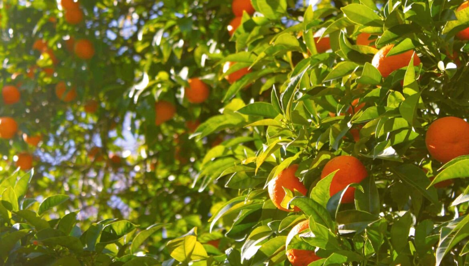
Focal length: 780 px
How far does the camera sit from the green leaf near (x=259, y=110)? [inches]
I'd say 49.2 inches.
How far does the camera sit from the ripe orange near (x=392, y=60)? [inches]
I'd say 46.1 inches.
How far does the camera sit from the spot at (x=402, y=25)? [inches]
I'd say 45.1 inches.
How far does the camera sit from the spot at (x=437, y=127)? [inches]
I'd say 43.4 inches.
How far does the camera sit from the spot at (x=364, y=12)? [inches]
I'd say 47.0 inches.
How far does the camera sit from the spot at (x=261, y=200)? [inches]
I'd say 49.1 inches.
